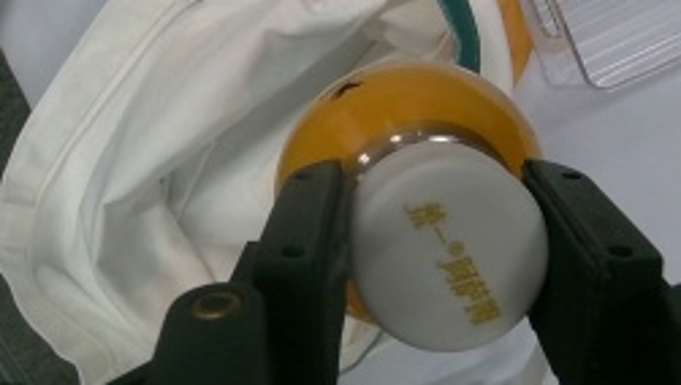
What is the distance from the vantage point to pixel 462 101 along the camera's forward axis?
114 mm

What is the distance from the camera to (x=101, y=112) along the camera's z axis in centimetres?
34.9

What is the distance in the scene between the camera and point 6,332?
3.902 feet

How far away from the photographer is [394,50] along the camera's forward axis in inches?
13.40

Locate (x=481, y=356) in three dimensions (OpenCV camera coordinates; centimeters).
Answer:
(9.7, 11.2, 40.0)

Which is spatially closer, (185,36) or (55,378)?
(185,36)

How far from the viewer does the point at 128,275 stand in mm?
339

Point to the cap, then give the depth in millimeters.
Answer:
[449, 245], 88 millimeters

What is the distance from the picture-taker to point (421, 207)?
8.7cm

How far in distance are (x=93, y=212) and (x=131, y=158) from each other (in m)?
0.04

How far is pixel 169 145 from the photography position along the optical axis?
29.3 cm

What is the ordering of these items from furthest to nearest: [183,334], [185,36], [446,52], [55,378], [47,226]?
[55,378] > [47,226] > [185,36] > [446,52] > [183,334]

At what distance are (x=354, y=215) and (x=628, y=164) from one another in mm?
338

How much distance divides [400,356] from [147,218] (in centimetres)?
18.9

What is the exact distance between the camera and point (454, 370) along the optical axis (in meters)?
0.40

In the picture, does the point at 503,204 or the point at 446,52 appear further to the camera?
the point at 446,52

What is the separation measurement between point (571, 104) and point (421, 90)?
28.9cm

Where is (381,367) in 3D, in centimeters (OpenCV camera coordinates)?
(2.9, 12.0, 40.6)
